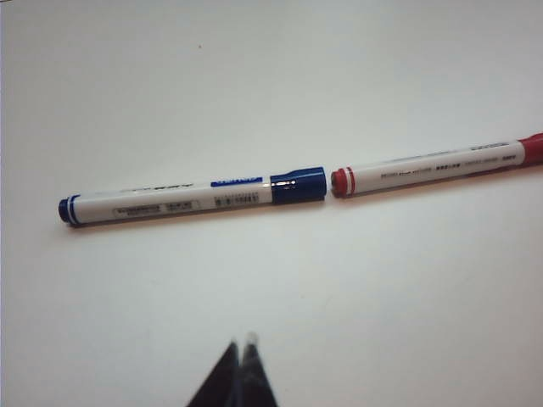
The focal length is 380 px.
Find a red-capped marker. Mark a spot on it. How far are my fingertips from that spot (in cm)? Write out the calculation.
Where the fingertips would meet: pixel (241, 358), depth ~ 9.5 cm
Red-capped marker: pixel (353, 180), depth ~ 21.1 cm
Ahead = object depth - fingertip depth = 21.1 - 9.5 = 11.6 cm
Right of the fingertips ~ 5.0 cm
Down from the fingertips ~ -5.1 cm
Distance = sqrt(ahead**2 + right**2 + down**2) = sqrt(11.6**2 + 5.0**2 + (-5.1)**2) = 13.6 cm
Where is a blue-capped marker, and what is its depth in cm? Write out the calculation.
Position in the image: (299, 186)
Opposite edges: (59, 212), (325, 182)
Apparent span = sqrt((325 - 59)**2 + (212 - 182)**2) = 268 px
Real span ~ 14.2 cm
Depth = focal length * real span / apparent span = 380 * 14.2 / 268 = 20.1 cm
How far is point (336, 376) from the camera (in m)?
0.156
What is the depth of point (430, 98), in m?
0.277
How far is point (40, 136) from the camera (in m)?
0.262
